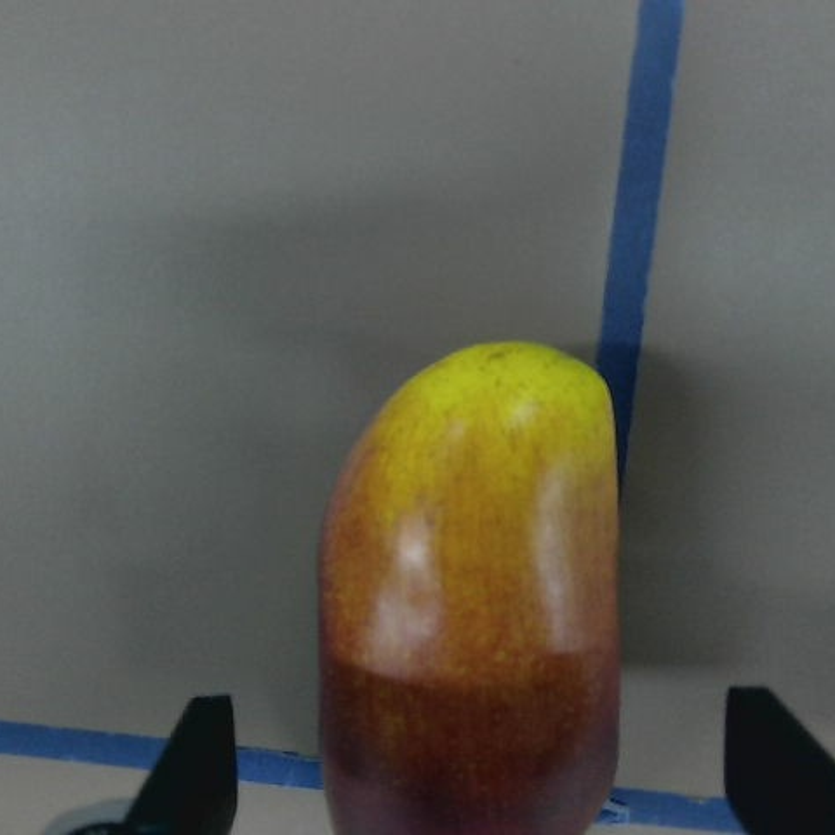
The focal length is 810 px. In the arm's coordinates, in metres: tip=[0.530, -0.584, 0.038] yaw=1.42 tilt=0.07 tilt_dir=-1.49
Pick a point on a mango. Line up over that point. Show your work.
Mango: at (470, 621)
Spot straight below the gripper: (474, 709)
Error right in the image ≈ 0.000 m
Error up in the image ≈ 0.025 m
Image right, in the arm's axes = (cos(yaw), sin(yaw)) = (cos(1.42), sin(1.42)) = (0.150, 0.989)
Image up, in the arm's axes = (-sin(yaw), cos(yaw)) = (-0.989, 0.150)
Move = error right * image right + error up * image up = 0.000 * (0.150, 0.989) + 0.025 * (-0.989, 0.150) = (-0.025, 0.004) m
Goal = tip + move = (0.530, -0.584) + (-0.025, 0.004) = (0.505, -0.580) m
Length of the move = sqrt((-0.025)^2 + 0.004^2) = 0.025 m
Already lined up (within 0.02 m)? 0.025 >= 0.02, so no
